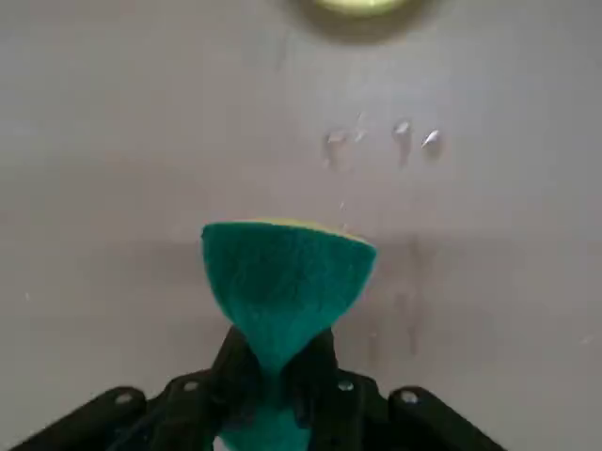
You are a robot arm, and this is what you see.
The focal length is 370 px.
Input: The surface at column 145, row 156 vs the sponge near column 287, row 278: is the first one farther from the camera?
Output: yes
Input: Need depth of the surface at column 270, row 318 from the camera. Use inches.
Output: 4.7 inches
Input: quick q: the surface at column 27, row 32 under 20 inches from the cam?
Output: yes
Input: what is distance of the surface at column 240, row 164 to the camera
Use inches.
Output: 10.1 inches
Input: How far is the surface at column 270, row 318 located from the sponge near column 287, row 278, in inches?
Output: 0.6 inches
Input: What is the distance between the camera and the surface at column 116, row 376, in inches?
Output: 11.7 inches
